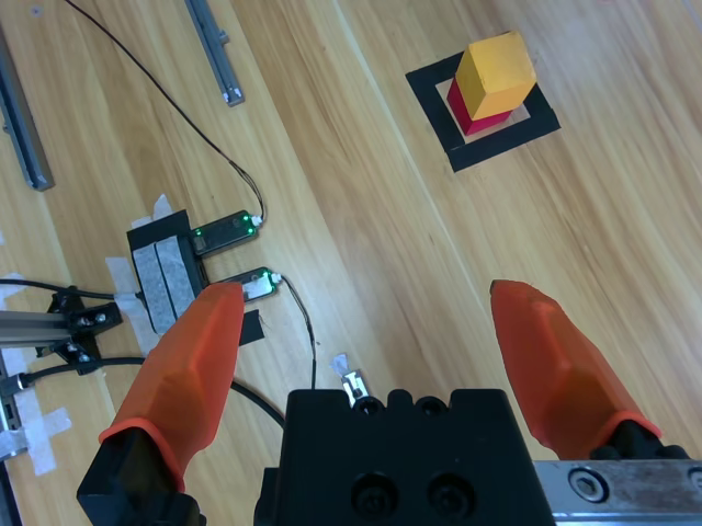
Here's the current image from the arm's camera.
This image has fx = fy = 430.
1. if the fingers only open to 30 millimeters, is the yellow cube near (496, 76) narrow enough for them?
No.
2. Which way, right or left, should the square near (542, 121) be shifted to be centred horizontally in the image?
Left.
